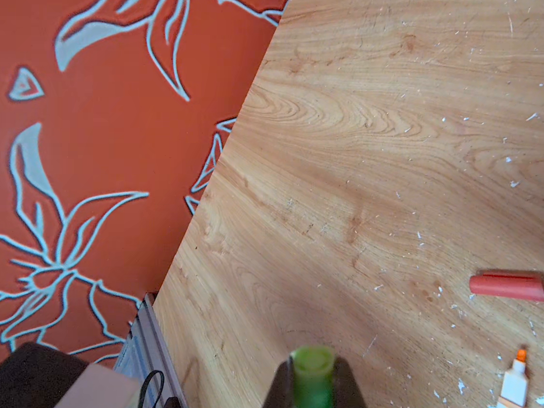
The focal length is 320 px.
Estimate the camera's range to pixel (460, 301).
21.1 cm
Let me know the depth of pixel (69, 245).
54.8 cm
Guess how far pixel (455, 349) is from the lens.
20.5 cm
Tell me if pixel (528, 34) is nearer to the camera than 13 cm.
No
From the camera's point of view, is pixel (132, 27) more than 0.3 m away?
Yes
